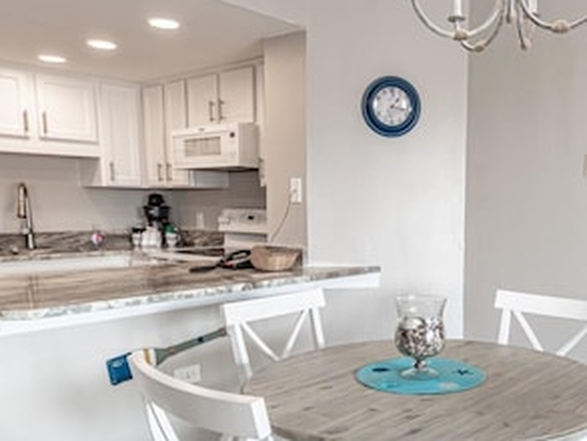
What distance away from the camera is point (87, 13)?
10.4 feet

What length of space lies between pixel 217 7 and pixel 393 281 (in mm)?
1609

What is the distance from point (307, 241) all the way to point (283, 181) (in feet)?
1.28

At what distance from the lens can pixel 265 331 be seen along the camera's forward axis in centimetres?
285

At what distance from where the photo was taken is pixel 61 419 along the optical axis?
2.33 m

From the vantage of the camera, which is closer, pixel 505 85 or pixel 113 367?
pixel 113 367

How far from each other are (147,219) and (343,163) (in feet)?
8.97

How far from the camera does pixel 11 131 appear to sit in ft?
14.7

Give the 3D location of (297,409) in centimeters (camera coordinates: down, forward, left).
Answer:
(48, 141, -2)

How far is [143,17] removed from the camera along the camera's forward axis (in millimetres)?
3176

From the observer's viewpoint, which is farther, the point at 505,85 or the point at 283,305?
the point at 505,85

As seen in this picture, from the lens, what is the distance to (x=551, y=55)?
2.62m

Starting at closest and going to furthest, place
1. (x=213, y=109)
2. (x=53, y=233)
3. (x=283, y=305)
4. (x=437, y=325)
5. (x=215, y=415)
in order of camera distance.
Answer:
1. (x=215, y=415)
2. (x=437, y=325)
3. (x=283, y=305)
4. (x=213, y=109)
5. (x=53, y=233)

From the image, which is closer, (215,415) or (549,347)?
(215,415)

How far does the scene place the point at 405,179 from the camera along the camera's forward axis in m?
3.06

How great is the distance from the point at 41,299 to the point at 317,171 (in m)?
1.46

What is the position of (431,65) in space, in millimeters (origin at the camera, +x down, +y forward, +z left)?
(-828, 3041, -763)

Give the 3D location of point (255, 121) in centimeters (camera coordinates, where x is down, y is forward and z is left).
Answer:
(-63, 392, 20)

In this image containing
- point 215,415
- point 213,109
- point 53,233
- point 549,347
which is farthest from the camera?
point 53,233

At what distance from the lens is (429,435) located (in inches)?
47.1

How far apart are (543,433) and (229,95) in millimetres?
3388

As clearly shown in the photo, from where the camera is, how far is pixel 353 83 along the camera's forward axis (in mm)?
3107

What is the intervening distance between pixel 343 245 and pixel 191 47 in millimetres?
1563
